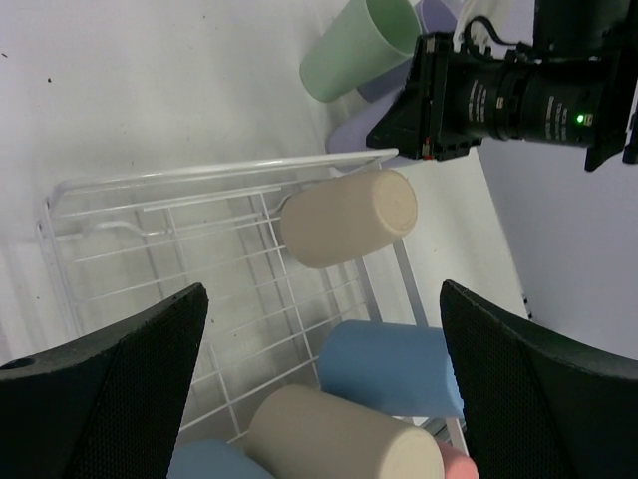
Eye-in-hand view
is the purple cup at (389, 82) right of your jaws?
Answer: Yes.
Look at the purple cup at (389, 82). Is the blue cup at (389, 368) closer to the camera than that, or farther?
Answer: closer
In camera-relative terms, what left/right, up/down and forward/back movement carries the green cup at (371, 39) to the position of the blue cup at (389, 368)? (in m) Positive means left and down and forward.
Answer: [-0.003, +0.291, -0.086]
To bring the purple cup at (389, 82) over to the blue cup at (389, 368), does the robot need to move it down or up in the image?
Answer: down
